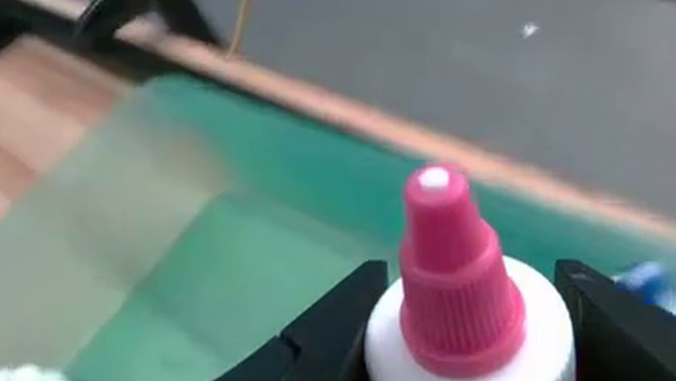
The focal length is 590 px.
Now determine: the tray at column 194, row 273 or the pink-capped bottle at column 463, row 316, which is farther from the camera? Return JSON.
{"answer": "tray"}
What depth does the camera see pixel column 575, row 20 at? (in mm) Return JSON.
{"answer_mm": 1471}
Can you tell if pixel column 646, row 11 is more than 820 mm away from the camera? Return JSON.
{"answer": true}
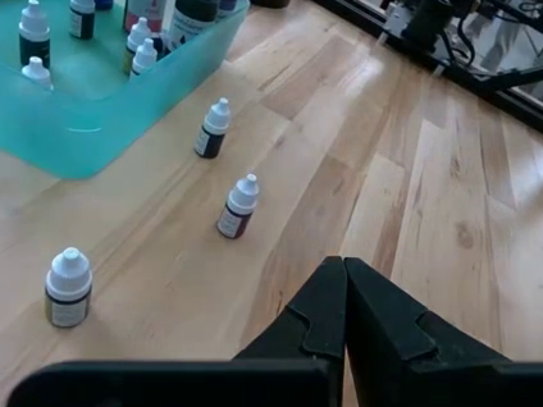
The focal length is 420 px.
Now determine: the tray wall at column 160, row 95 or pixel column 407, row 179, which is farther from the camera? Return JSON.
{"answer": "pixel column 407, row 179"}
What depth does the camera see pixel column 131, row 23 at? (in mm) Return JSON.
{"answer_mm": 402}
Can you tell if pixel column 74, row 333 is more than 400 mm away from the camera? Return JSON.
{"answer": false}
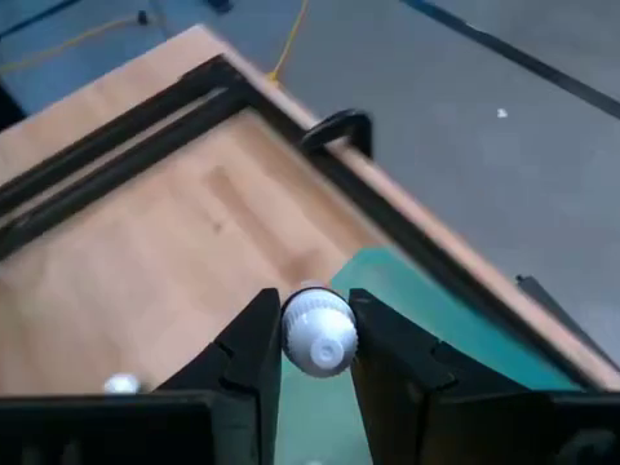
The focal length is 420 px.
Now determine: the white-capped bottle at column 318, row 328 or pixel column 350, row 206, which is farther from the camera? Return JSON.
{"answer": "pixel column 350, row 206"}
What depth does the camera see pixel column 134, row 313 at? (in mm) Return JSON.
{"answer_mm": 356}
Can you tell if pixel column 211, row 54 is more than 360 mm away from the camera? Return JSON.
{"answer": true}
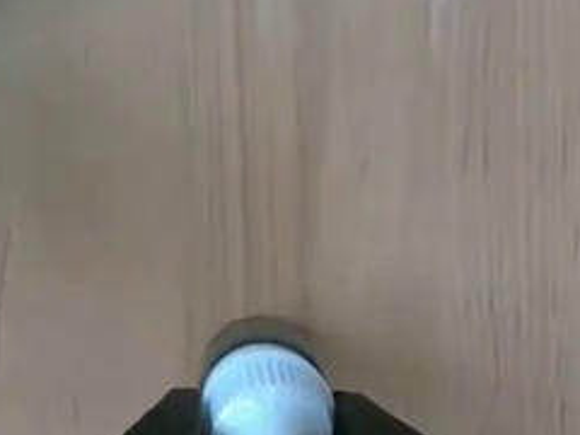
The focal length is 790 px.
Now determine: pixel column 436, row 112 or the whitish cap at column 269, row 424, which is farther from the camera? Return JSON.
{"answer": "pixel column 436, row 112"}
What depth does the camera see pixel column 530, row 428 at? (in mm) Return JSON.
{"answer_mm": 135}
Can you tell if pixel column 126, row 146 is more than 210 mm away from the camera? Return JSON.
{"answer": false}
